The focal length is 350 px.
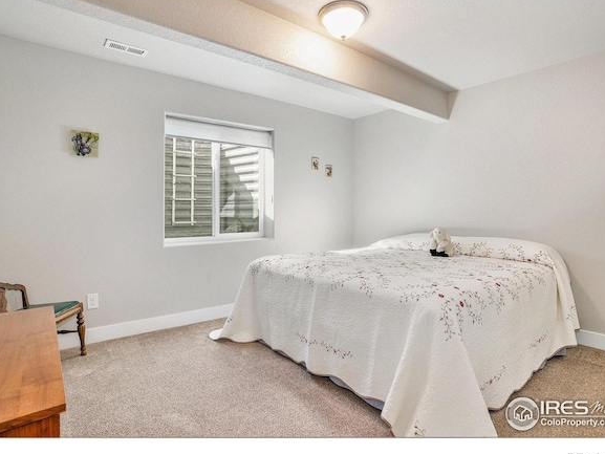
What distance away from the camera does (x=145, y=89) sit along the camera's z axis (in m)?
2.86

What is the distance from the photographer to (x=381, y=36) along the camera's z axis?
227 centimetres

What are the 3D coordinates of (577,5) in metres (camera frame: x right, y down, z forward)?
(1.53, -1.23, 1.96)

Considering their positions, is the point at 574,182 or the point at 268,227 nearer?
the point at 574,182

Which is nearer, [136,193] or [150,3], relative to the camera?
[150,3]

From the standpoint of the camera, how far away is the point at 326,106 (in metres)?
3.89

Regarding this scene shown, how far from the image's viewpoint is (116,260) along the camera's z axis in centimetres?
277

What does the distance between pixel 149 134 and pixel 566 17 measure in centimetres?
299

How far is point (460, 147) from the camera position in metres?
3.35

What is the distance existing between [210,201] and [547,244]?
9.92ft

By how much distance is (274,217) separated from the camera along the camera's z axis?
3.70 meters

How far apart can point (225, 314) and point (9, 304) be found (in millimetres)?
1645

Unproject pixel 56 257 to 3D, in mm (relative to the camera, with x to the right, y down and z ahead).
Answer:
(-1783, 220, 2501)

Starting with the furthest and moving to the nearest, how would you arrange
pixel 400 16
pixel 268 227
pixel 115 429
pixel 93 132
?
pixel 268 227 → pixel 93 132 → pixel 400 16 → pixel 115 429

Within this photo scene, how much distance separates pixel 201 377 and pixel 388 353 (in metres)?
1.14

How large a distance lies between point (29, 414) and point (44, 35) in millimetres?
2582

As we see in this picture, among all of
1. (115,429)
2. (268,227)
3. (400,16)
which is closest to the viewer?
(115,429)

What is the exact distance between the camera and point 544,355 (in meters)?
2.24

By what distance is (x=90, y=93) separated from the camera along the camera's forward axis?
261 cm

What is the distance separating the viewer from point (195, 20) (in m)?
1.75

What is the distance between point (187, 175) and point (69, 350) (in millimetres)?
1747

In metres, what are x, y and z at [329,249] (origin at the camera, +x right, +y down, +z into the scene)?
(0.33, 0.27, 4.26)

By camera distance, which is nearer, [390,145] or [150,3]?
[150,3]
